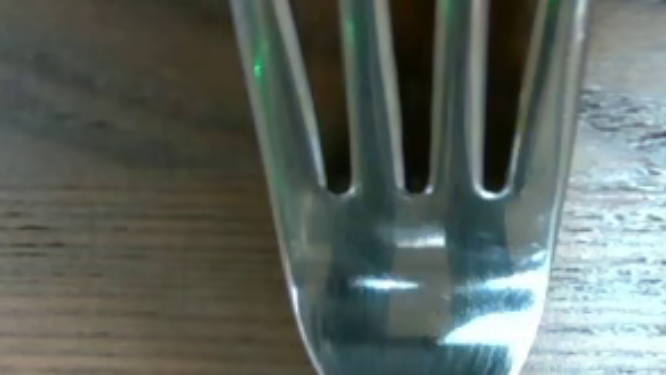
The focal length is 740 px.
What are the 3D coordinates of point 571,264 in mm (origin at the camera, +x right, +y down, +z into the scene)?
(24, 8, 73)

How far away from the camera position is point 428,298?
0.229 feet

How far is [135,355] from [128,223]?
0.063 ft

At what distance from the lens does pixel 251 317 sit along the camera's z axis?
0.082 meters

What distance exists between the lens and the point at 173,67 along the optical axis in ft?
0.215

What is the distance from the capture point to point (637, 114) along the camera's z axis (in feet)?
0.206

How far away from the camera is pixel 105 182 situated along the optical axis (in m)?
0.073

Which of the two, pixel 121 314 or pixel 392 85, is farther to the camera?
pixel 121 314

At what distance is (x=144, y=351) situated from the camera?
86mm

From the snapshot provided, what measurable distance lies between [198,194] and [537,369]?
0.042 metres

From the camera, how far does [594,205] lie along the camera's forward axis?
68mm

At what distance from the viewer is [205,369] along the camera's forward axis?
0.087 meters

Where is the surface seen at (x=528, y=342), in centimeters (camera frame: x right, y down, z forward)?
(2.0, 1.6, 7.2)

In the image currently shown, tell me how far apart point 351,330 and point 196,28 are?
32mm

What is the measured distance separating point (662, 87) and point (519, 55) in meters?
0.013

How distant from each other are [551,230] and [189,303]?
3.9 cm

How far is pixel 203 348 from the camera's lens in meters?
0.085

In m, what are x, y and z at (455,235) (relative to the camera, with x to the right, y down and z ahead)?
(0.011, 0.004, 0.067)
